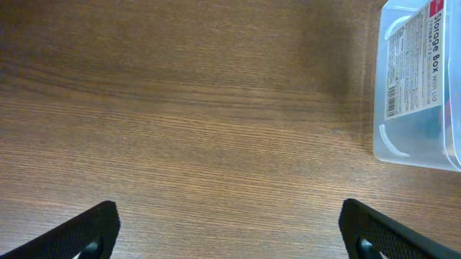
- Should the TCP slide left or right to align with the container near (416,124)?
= right
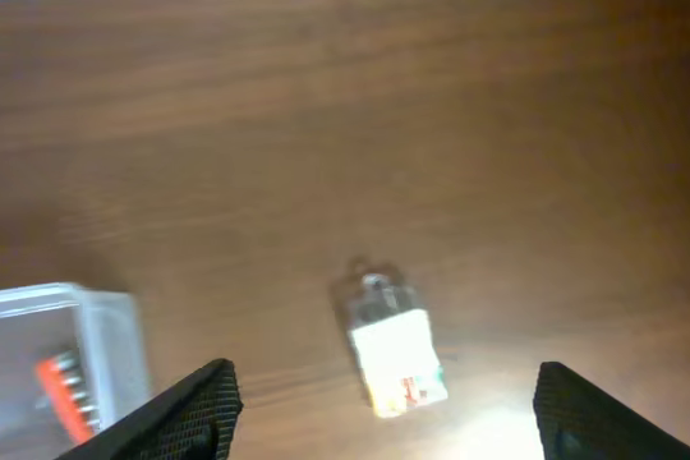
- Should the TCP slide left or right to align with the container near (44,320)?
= left
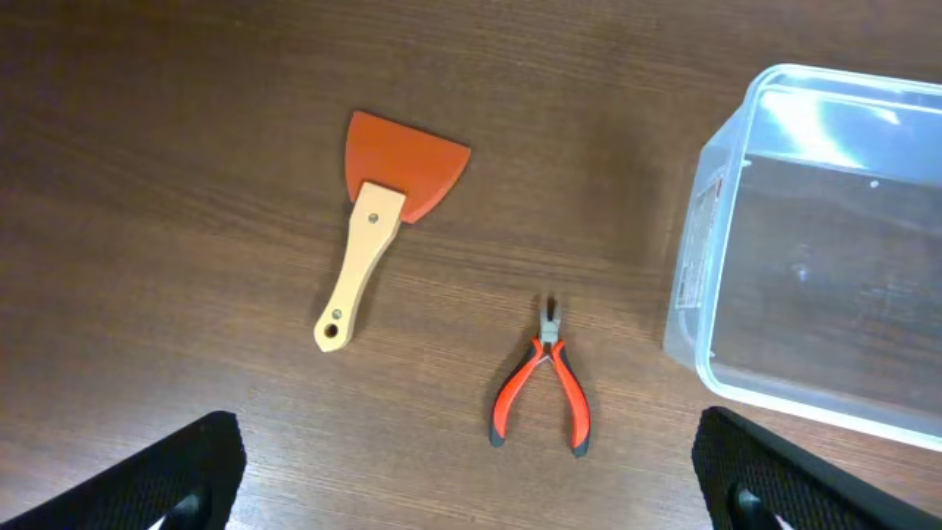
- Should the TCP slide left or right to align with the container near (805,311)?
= right
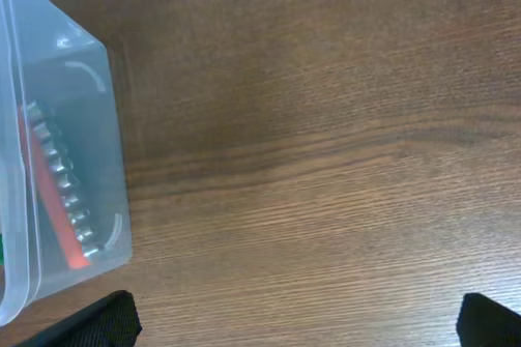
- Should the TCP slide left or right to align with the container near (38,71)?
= left
